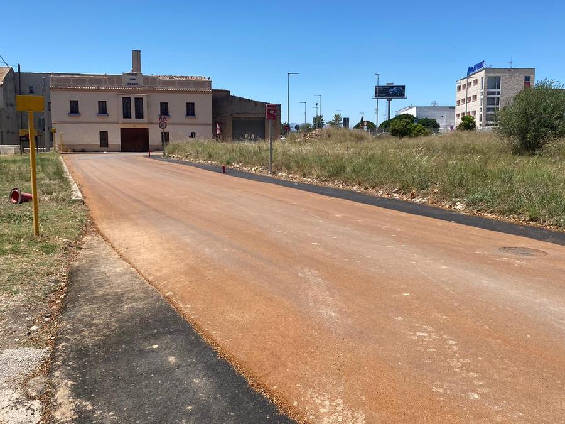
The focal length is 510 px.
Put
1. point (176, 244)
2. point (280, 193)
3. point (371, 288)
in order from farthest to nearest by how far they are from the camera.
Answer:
point (280, 193) > point (176, 244) > point (371, 288)

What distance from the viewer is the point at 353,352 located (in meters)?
4.15

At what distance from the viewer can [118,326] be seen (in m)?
4.85

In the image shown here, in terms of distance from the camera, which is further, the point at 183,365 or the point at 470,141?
the point at 470,141

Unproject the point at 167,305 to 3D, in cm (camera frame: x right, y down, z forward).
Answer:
(-119, 97, 538)

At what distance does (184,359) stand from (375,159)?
610 inches

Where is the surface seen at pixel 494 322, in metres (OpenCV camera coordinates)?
(1.97, 1.03, 4.72)

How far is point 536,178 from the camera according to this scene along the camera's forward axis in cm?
1192

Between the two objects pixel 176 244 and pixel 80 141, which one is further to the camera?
pixel 80 141

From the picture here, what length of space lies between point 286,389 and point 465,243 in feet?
18.2

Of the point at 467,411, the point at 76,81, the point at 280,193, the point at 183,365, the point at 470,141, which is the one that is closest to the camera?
the point at 467,411

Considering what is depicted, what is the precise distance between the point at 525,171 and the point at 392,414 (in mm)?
11568

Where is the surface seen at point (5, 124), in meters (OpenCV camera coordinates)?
(-36.90, -11.65, 69.76)

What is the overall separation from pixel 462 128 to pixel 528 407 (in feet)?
243

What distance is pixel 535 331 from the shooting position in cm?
450

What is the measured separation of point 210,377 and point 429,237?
19.2 feet

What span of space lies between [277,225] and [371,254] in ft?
9.32

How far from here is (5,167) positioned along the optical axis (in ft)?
85.9

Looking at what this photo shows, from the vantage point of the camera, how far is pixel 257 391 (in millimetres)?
3565

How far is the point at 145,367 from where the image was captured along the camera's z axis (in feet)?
13.1

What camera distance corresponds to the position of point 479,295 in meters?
5.50

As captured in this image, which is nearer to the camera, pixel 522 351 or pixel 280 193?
pixel 522 351

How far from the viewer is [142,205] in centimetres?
1295
